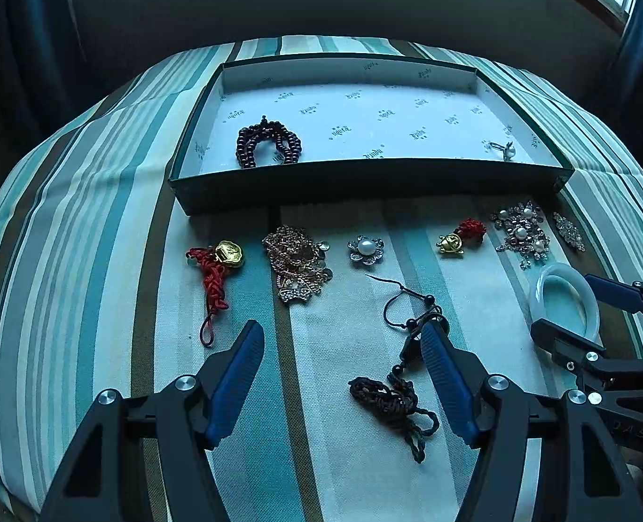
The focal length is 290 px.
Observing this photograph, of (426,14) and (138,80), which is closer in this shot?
(138,80)

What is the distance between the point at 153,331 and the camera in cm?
14.6

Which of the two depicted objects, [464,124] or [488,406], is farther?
[464,124]

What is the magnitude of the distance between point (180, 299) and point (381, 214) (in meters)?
0.140

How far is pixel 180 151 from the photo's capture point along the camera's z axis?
175mm

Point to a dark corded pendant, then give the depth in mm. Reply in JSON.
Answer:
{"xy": [397, 391], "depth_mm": 127}

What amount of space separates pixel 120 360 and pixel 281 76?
0.322 m

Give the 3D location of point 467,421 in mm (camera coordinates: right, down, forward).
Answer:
(38, 44, 62)

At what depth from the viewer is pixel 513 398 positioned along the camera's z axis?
2.41 inches

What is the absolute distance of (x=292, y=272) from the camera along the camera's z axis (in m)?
0.167

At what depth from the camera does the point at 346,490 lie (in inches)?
4.15

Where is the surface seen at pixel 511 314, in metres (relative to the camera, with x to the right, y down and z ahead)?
(0.118, 0.035, 0.151)

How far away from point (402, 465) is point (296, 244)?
0.136 meters

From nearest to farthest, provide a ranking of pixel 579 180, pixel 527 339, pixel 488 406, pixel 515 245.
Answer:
pixel 488 406
pixel 527 339
pixel 515 245
pixel 579 180

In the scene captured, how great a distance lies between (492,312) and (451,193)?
0.096m

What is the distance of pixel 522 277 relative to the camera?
6.46 inches

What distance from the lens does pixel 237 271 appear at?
167 millimetres

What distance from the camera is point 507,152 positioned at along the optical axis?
0.721 feet
